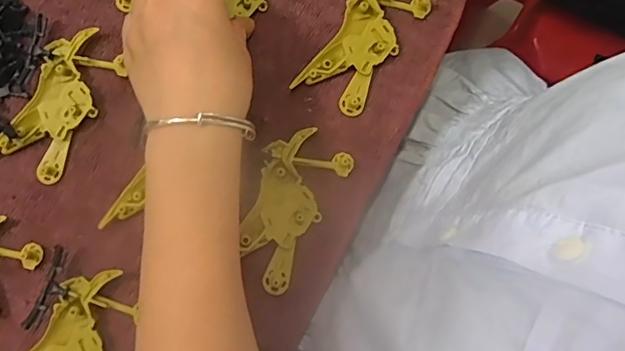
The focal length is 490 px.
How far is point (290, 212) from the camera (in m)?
0.307
